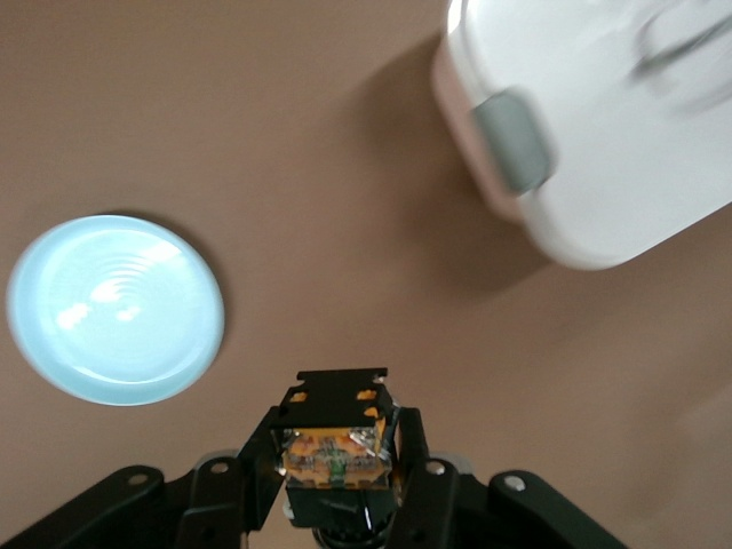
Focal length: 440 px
Give me the depth of the orange switch near x=334, y=450. Measure in centimetres. ~12.1 cm
What is the depth value of pixel x=512, y=308 in centimetres? ~48.2 cm
Between pixel x=628, y=49 and pixel x=52, y=244, which is nearer the lens? pixel x=628, y=49
How much more distant than pixel x=162, y=116 is pixel x=453, y=252 in centimetres? ~6.2 cm
Estimate the distance that separates the orange switch near x=334, y=450 and pixel x=52, y=244. Measure in centimetres. ~39.8 cm
